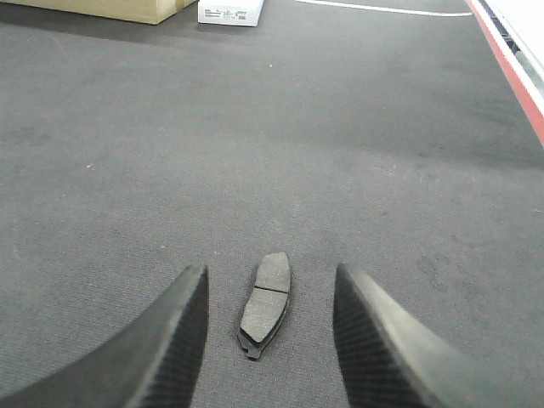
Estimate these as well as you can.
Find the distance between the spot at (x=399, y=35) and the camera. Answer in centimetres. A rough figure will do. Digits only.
101

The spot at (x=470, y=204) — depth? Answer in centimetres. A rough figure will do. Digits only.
52

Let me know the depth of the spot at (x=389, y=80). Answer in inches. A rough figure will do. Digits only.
32

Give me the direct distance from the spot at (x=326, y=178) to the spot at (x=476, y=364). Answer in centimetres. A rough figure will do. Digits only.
48

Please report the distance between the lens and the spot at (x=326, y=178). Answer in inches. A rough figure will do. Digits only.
22

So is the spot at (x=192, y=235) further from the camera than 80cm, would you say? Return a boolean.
false

